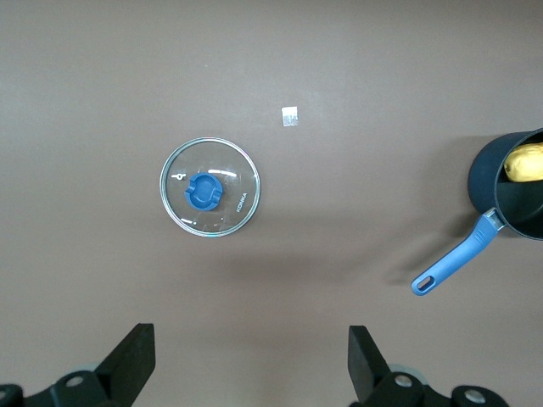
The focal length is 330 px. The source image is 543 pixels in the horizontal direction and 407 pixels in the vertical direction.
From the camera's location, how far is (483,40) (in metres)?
0.523

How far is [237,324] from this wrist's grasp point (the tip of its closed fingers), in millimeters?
474

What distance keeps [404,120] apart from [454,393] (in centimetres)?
51.5

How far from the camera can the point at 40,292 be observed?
60.2 cm

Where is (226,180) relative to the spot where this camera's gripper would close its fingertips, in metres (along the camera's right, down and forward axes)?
(-0.070, -0.108, 0.396)

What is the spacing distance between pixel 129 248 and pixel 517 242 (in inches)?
27.17

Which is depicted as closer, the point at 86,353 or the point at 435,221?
the point at 435,221

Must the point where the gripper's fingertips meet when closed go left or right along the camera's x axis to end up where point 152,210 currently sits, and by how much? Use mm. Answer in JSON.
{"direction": "left", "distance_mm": 203}

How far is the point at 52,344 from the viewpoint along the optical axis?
0.620 m

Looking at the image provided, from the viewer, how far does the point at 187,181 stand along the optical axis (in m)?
0.562

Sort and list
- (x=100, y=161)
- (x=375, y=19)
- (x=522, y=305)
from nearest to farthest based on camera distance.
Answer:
(x=375, y=19)
(x=100, y=161)
(x=522, y=305)

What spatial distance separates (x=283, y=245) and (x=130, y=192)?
0.283 meters

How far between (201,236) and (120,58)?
1.064ft

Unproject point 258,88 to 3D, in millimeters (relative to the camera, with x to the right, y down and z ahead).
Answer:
(-26, -194, 538)

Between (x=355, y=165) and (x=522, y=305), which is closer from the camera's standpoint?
(x=355, y=165)

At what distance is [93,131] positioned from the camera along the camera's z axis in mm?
551

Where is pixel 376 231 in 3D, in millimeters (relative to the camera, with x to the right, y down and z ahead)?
(179, 42, 577)

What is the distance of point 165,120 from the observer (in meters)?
0.548

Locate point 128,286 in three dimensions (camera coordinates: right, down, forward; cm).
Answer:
(-26.6, 14.4, 59.8)

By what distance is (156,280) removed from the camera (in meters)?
0.595

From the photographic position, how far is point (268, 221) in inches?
22.65

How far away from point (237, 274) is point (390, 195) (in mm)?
302

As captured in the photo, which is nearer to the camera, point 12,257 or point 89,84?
point 89,84

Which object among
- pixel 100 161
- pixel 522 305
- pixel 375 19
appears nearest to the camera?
pixel 375 19

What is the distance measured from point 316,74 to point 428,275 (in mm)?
357

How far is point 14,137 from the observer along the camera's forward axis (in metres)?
0.554

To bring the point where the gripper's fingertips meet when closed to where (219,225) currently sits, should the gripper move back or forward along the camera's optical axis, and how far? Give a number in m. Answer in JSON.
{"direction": "forward", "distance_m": 0.410}
